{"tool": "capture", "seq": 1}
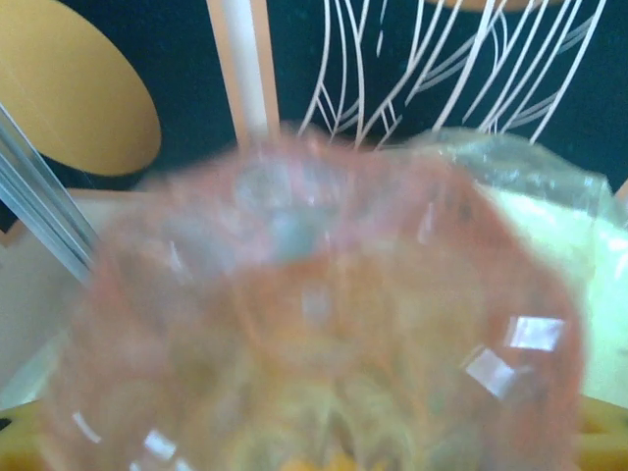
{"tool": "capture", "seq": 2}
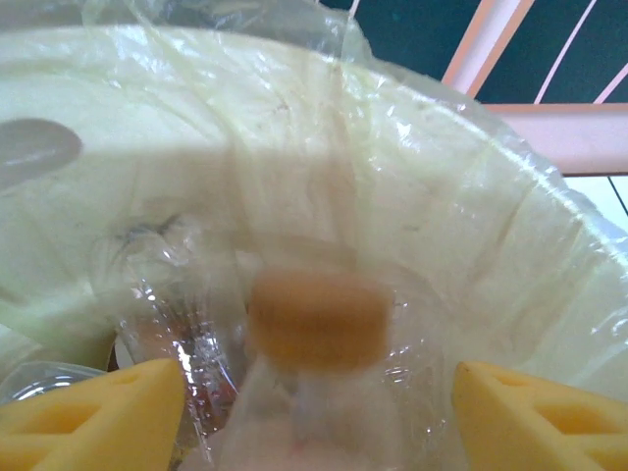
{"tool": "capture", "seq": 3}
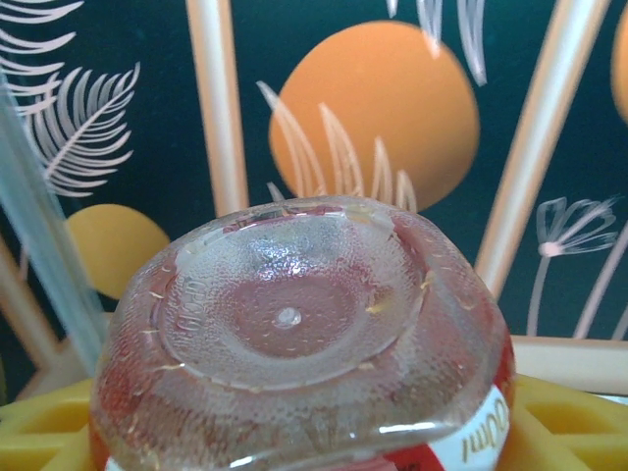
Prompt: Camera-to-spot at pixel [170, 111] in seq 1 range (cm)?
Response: 33.9 cm

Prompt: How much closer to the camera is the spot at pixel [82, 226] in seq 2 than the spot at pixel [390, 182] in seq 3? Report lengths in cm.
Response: 28.7 cm

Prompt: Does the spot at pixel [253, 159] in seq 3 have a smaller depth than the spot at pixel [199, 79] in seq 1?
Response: nope

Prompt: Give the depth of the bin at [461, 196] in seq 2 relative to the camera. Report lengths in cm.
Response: 12.4 cm

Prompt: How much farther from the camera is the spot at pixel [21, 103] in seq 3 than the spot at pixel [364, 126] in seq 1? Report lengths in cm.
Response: 11.0 cm

